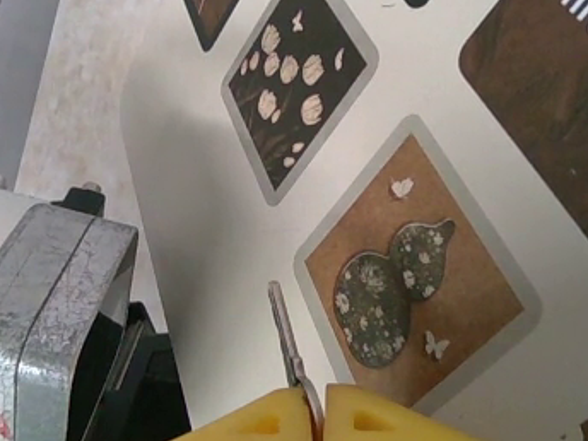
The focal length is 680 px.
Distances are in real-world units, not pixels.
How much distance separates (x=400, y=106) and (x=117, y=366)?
123 millimetres

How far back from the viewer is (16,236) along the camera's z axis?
0.14 metres

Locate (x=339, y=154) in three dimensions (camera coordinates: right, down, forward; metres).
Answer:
(0.008, -0.011, 0.113)

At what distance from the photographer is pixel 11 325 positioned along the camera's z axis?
4.65 inches

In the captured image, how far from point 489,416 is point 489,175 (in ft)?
0.10

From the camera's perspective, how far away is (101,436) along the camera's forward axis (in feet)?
0.56

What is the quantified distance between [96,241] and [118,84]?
32.6cm

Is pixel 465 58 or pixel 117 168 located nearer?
pixel 465 58

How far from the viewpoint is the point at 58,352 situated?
0.12 m

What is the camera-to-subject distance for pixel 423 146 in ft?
0.32

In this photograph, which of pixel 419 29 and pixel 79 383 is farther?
pixel 79 383

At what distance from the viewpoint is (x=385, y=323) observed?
0.330ft

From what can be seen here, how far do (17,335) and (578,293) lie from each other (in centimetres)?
9.0

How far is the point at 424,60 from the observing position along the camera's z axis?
98mm

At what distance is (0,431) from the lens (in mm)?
126

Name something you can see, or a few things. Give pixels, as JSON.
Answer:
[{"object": "key", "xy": [282, 335]}]

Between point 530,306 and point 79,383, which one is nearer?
point 530,306

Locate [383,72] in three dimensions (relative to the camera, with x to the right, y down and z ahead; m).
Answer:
(0.014, -0.023, 0.105)
